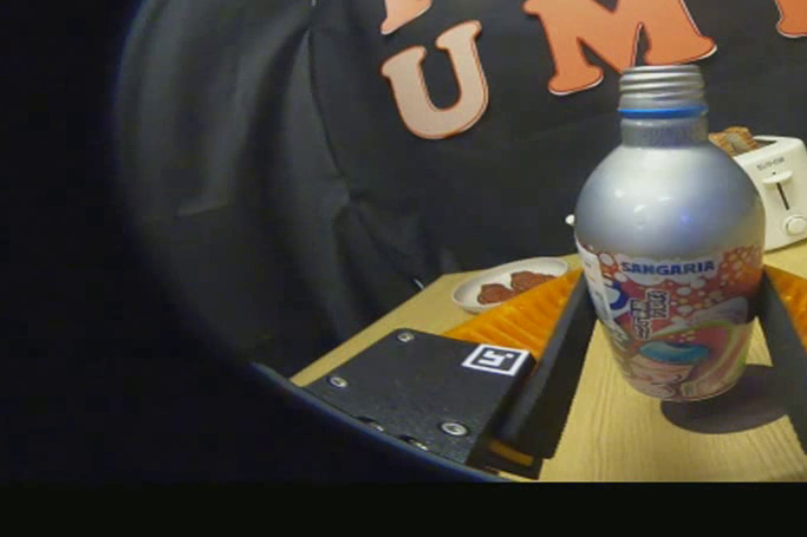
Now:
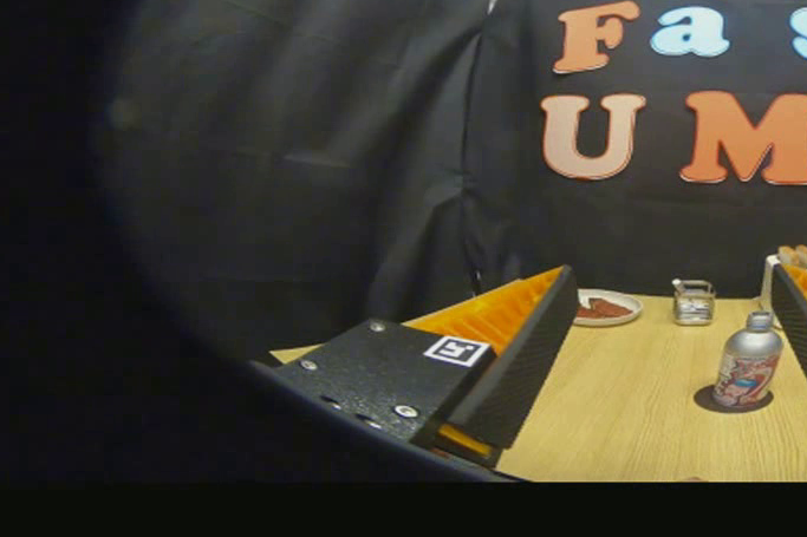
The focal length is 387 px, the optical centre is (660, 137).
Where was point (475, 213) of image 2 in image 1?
[374, 215]
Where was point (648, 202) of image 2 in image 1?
[533, 136]
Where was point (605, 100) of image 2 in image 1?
[439, 40]
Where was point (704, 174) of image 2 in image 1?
[577, 80]
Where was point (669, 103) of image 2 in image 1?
[507, 18]
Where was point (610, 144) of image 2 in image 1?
[462, 84]
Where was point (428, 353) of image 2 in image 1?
on the gripper
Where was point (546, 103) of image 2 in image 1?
[386, 68]
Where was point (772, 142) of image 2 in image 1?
[639, 21]
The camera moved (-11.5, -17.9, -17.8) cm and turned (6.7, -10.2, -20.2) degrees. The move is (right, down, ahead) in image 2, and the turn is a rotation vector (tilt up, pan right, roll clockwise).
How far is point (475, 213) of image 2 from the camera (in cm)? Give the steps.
In image 1: (374, 215)
Lens distortion: too large to triangulate
Estimated depth ≈ 107.7 cm
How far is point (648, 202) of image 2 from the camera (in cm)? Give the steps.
In image 1: (533, 136)
Lens distortion: too large to triangulate
Estimated depth ≈ 103.0 cm
